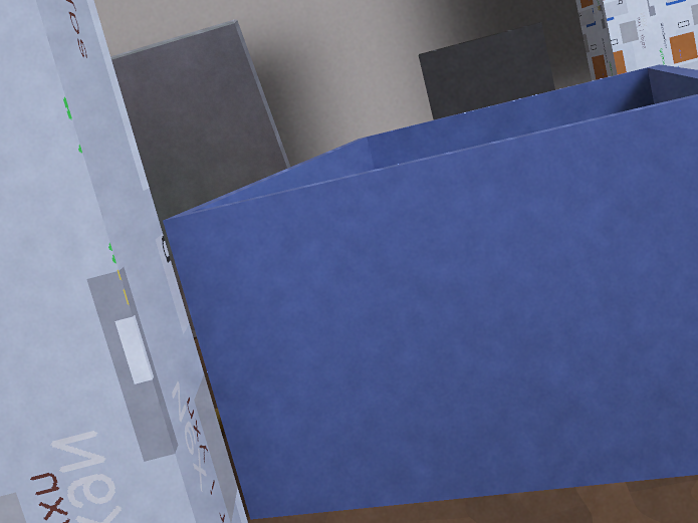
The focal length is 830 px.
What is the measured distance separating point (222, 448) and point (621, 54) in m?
0.410

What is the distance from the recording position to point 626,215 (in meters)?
0.259

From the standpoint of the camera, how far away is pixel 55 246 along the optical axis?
209 mm

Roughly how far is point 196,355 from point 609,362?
0.137 meters

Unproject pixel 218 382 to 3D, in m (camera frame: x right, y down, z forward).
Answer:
(-0.049, 0.045, 0.309)

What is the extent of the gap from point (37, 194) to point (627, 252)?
0.573 feet

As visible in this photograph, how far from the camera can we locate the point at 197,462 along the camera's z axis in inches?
9.59

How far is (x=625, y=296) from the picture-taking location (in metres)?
0.265

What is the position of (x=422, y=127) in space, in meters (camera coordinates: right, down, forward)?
(0.049, -0.090, 0.560)

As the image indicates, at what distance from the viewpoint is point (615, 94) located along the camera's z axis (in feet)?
1.723

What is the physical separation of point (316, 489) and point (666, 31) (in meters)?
0.416

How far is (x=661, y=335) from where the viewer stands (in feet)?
0.869

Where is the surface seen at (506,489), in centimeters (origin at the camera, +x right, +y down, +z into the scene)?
(5.5, 7.9, 29.0)

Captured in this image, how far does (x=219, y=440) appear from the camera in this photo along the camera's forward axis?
284 mm

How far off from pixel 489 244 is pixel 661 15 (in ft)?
1.213

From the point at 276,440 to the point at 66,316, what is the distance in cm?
11.9

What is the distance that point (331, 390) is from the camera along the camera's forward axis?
29.8 centimetres

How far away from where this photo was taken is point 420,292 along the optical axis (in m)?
0.281
